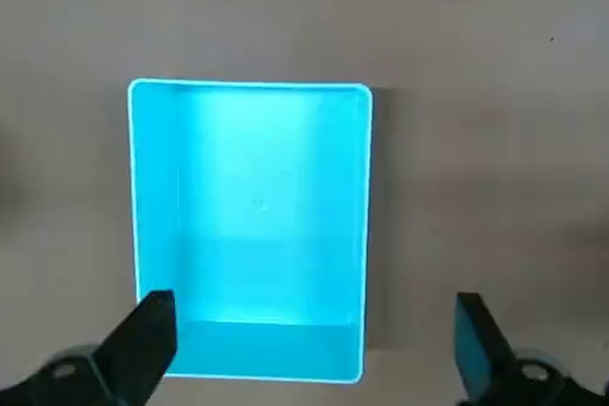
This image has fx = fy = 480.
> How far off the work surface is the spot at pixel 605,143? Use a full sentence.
Measured up from the work surface, the spot at pixel 605,143 is at 0 centimetres.
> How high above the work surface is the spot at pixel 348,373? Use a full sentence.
Relative to the work surface, the height of the spot at pixel 348,373 is 9 centimetres.
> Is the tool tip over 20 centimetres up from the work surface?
yes
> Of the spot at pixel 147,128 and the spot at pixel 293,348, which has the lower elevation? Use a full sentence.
The one that's lower is the spot at pixel 293,348.
